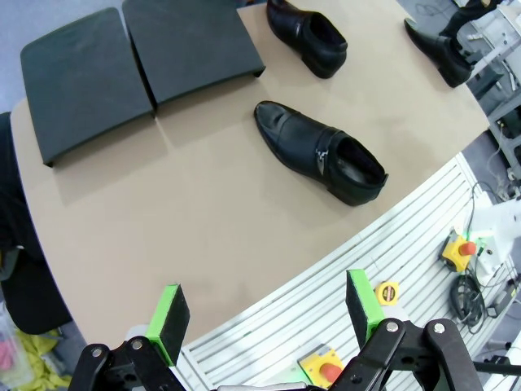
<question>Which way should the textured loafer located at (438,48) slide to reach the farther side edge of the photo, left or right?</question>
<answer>left</answer>
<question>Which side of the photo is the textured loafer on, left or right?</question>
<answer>right</answer>
